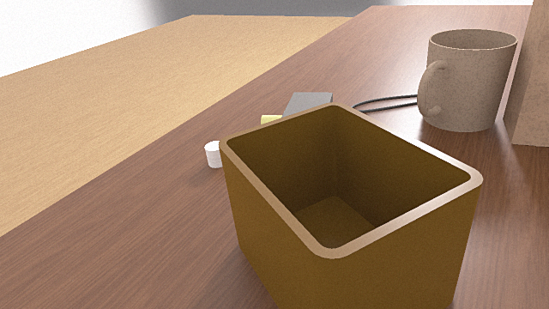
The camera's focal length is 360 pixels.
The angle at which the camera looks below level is 31°.
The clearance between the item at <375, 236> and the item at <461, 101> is 15 cm.
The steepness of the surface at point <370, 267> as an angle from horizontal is 90°.
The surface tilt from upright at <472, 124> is 2°.
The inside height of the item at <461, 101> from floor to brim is 10 cm.
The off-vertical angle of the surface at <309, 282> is 0°.
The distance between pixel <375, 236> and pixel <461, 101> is 32 cm.
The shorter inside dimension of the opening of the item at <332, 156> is 10 cm.
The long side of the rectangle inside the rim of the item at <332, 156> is 13 cm.
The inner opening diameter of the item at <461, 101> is 9 cm.
